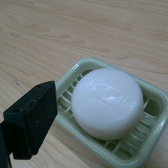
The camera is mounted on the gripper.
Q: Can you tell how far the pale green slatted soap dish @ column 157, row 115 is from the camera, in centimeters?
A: 14
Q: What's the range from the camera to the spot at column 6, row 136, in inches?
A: 3
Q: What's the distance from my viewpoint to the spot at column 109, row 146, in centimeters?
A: 14
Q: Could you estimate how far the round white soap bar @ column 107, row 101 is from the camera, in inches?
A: 5
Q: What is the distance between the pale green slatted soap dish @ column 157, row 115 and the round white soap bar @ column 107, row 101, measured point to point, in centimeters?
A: 5
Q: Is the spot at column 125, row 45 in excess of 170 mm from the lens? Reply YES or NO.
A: YES
